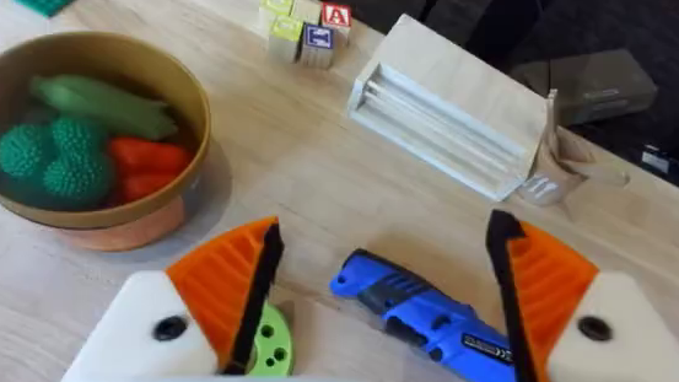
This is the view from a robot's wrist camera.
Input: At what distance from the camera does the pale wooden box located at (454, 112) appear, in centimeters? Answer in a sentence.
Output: Looking through the camera, the pale wooden box located at (454, 112) is about 43.4 cm away.
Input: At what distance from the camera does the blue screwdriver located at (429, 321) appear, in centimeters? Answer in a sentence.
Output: Looking through the camera, the blue screwdriver located at (429, 321) is about 34.2 cm away.
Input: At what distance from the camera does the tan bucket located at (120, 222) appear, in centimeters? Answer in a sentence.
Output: Looking through the camera, the tan bucket located at (120, 222) is about 27.4 cm away.
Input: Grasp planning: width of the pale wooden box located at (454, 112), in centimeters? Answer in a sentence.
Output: The true width of the pale wooden box located at (454, 112) is 11.8 cm.
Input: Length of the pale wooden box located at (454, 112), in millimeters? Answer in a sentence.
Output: Physically, the pale wooden box located at (454, 112) is about 183 mm in length.
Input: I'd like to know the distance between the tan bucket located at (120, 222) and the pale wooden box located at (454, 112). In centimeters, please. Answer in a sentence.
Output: The segment joining the tan bucket located at (120, 222) and the pale wooden box located at (454, 112) has a length of 30.0 cm.
